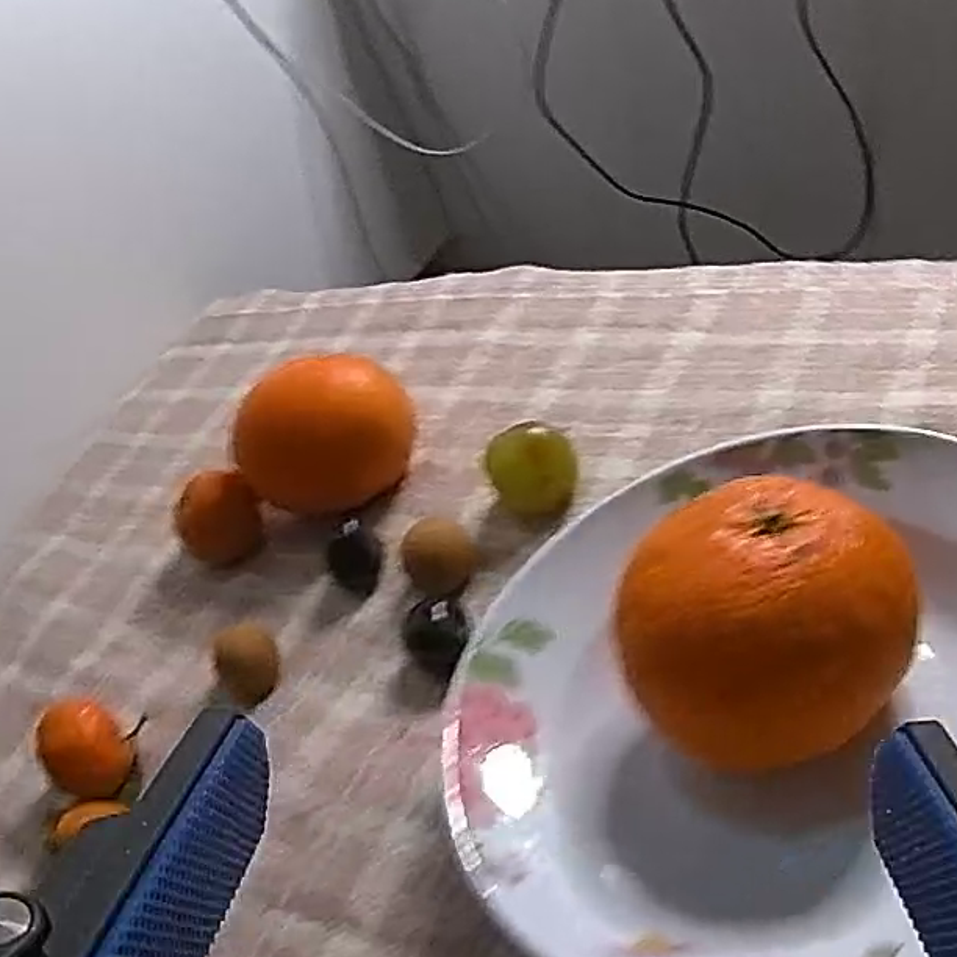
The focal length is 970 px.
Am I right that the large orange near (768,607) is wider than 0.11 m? No
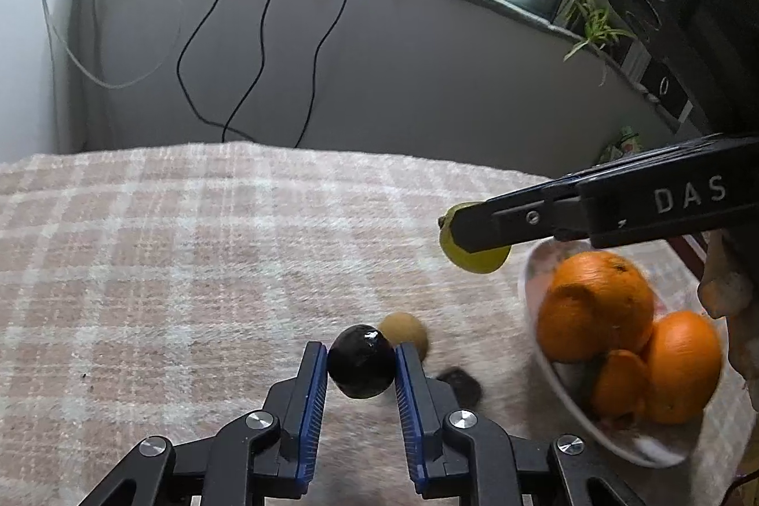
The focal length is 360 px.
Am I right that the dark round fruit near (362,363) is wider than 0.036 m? No
